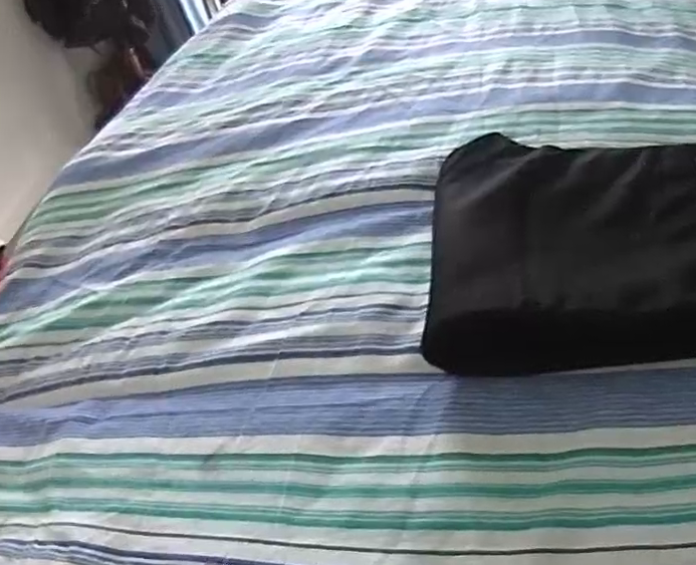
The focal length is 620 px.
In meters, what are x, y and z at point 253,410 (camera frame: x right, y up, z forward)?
(-0.066, -0.085, 0.415)

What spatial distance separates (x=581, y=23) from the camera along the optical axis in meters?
0.804

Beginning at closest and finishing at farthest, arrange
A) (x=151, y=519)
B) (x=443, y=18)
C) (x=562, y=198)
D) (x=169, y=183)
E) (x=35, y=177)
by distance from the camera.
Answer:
(x=151, y=519)
(x=562, y=198)
(x=169, y=183)
(x=443, y=18)
(x=35, y=177)

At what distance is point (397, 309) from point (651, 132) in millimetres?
320

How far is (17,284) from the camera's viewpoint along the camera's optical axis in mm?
686

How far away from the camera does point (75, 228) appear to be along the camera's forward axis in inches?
28.40

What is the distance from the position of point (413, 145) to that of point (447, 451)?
0.363 meters

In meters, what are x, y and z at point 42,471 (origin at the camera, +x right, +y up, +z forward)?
(-0.258, -0.137, 0.449)

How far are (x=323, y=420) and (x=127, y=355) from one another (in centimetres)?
21.5

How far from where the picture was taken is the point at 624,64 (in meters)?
0.674

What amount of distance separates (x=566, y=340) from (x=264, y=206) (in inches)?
13.61

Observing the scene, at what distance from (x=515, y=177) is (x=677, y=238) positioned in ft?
0.483

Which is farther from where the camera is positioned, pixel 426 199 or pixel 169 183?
pixel 169 183

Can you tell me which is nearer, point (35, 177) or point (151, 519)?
point (151, 519)

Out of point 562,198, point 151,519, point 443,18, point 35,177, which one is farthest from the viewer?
point 35,177

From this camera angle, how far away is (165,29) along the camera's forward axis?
2.532 meters

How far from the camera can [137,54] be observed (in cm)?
246.1

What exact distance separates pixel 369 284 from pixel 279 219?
0.149m

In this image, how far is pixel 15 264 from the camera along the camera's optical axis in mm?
715

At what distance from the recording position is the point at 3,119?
2094mm

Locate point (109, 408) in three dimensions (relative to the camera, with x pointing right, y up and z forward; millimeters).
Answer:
(-197, -92, 470)

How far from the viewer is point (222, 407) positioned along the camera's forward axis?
0.427 metres
